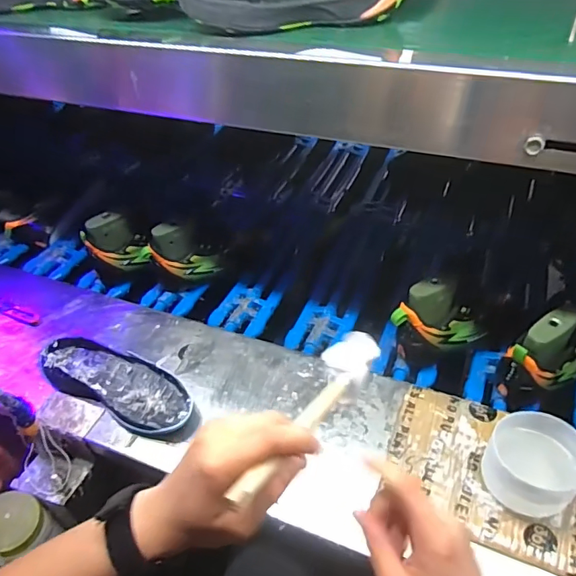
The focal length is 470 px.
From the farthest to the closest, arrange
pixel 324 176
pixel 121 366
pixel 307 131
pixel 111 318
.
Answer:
1. pixel 307 131
2. pixel 324 176
3. pixel 111 318
4. pixel 121 366

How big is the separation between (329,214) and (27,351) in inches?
24.97

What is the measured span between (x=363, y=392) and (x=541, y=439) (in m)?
0.216

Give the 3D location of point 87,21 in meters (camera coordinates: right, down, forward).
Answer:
(-0.285, -0.372, 0.696)

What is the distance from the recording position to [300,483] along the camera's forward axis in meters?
0.546

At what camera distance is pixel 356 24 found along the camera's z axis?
53.9cm

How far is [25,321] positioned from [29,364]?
0.300ft

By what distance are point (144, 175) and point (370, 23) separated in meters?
0.816

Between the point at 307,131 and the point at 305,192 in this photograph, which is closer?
the point at 305,192

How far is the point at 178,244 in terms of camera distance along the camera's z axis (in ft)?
2.637

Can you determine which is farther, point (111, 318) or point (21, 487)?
point (111, 318)

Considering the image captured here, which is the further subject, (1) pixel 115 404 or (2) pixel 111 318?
(2) pixel 111 318

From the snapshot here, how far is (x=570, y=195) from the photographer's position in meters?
1.056

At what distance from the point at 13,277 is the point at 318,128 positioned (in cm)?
85.0

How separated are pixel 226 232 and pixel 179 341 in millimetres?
231

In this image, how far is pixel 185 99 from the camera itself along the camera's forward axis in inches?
44.38

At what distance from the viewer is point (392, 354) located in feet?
2.395

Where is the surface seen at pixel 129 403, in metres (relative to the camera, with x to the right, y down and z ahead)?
(-0.212, 0.156, 0.617)

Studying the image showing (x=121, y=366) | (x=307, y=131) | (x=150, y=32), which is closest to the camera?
(x=150, y=32)

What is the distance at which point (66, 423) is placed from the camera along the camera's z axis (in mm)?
609

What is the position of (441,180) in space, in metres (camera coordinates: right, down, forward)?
(0.355, -0.245, 1.126)

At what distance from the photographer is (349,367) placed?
0.356 metres

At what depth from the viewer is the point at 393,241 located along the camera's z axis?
94.6 cm
